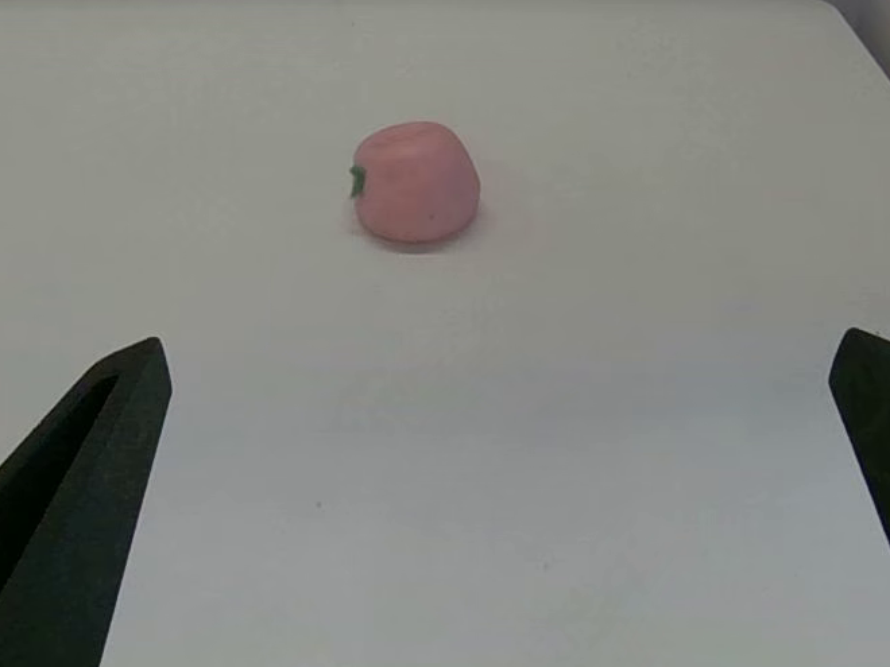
Depth estimate for the peach located at (417, 182), please. I need it in inches.
Approximately 15.7 inches.
Would the peach located at (417, 182) make it through a 1 inch-wide passage? Answer yes or no.
No.
